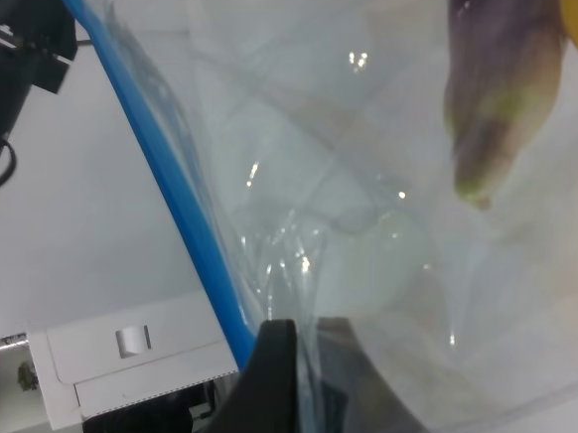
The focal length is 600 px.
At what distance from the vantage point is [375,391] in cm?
9.0

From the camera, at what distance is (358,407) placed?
3.40 inches

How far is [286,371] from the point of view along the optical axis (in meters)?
0.094

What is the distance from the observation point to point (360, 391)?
9.0 cm

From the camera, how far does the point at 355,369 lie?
9.6 centimetres

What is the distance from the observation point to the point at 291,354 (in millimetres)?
100

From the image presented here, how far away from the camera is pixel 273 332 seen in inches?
4.27

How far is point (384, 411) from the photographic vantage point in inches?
3.37

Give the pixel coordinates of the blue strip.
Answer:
(165, 187)
